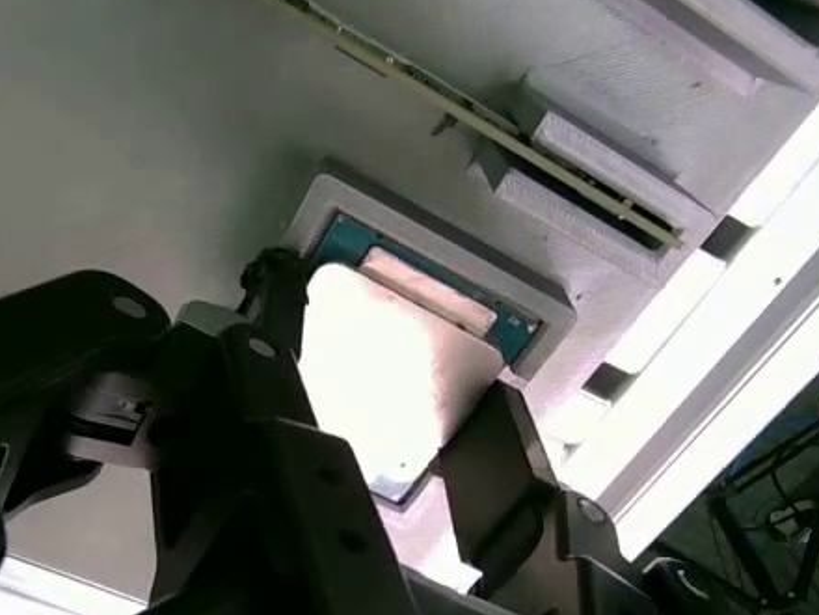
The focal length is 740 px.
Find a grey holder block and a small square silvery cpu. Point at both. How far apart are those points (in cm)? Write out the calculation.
Grey holder block: pixel (792, 25), depth ≈ 10.8 cm
Small square silvery cpu: pixel (419, 314), depth ≈ 14.1 cm
Gap in the image plane ≈ 6.5 cm
Depth gap = 14.1 - 10.8 = 3.3 cm
Distance = √(gap in the image plane² + depth gap²) = √(6.5² + 3.3²) = 7.3 cm
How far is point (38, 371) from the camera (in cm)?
9.0
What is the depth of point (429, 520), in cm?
18.7
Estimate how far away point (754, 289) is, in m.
0.159
